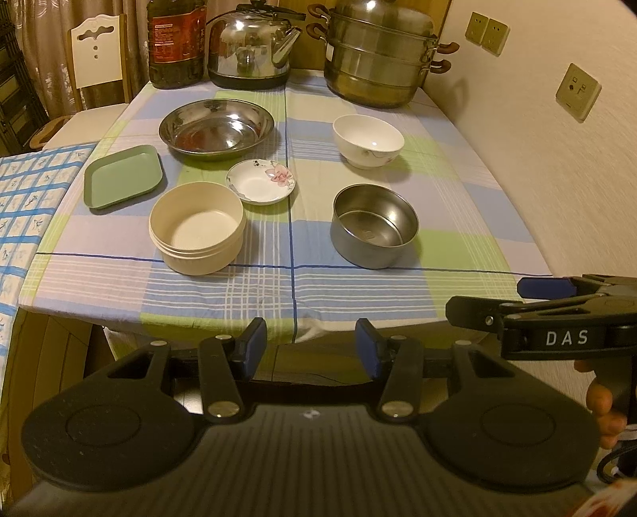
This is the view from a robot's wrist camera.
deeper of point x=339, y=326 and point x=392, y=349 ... point x=339, y=326
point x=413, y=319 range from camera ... 33.3 cm
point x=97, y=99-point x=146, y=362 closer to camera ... point x=146, y=362
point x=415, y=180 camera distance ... 50.5 cm
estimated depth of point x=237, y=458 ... 4.4 cm
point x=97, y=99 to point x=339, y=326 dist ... 211.1 cm
